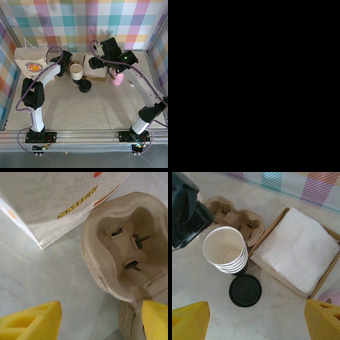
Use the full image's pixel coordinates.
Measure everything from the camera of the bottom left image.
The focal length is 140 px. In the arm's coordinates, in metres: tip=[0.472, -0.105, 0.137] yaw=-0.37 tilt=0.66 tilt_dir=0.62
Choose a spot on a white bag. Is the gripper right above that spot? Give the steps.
White bag: at (42, 203)
Where the gripper would land: (69, 287)
Gap right in the picture ≈ -0.037 m
Gap up in the picture ≈ 0.055 m
Picture right, in the arm's axes = (cos(yaw), sin(yaw)) = (cos(-0.37), sin(-0.37)) = (0.932, -0.362)
Picture up, in the arm's axes = (-sin(yaw), cos(yaw)) = (0.362, 0.932)
Move = gap right · picture right + gap up · picture up = -0.037 · (0.932, -0.362) + 0.055 · (0.362, 0.932) = (-0.015, 0.065) m
Target = tip + move = (0.472, -0.105) + (-0.015, 0.065) = (0.457, -0.040) m
Length of the move = √((-0.015)² + 0.065²) = 0.067 m
Lined up (within 0.02 m)? 0.067 ≥ 0.02, so no
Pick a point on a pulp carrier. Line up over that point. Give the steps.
Pulp carrier: at (130, 242)
Where the gripper would land: (69, 287)
Gap right in the picture ≈ 0.073 m
Gap up in the picture ≈ 0.063 m
Picture right, in the arm's axes = (cos(yaw), sin(yaw)) = (cos(-0.37), sin(-0.37)) = (0.932, -0.362)
Picture up, in the arm's axes = (-sin(yaw), cos(yaw)) = (0.362, 0.932)
Move = gap right · picture right + gap up · picture up = 0.073 · (0.932, -0.362) + 0.063 · (0.362, 0.932) = (0.091, 0.032) m
Target = tip + move = (0.472, -0.105) + (0.091, 0.032) = (0.563, -0.073) m
Length of the move = √(0.091² + 0.032²) = 0.096 m
Lined up before moving (within 0.02 m)? 0.096 ≥ 0.02, so no
